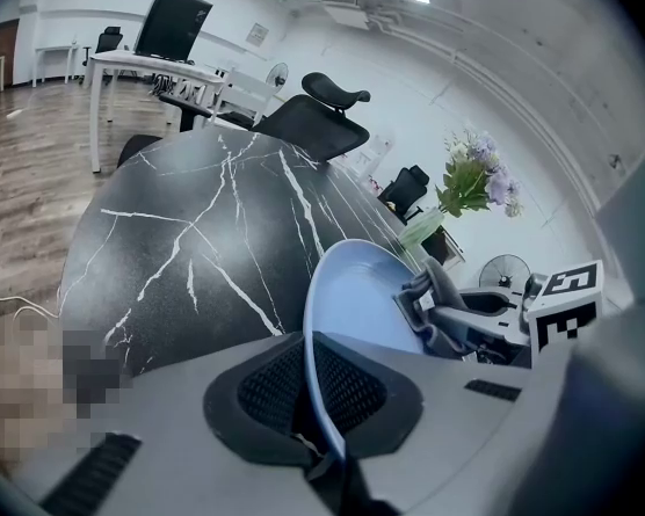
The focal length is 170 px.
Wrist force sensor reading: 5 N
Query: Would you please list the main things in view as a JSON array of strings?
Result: ["blue plate", "black marbled table", "gripper", "flowers", "office chairs", "monitor", "white desk", "fans", "black and white marker"]
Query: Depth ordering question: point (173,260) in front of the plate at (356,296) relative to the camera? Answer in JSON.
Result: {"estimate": true}
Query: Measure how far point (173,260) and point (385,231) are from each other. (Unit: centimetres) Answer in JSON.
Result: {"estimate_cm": 42.8}
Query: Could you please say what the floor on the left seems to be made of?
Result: Wood or wood-look planks
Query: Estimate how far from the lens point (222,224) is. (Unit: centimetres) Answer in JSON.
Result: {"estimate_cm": 13.6}
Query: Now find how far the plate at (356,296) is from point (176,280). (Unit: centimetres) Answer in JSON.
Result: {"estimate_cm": 15.5}
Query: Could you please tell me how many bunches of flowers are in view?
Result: There is one bunch of flowers in view.
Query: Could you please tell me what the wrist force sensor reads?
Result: The wrist force sensor reads 5 N.
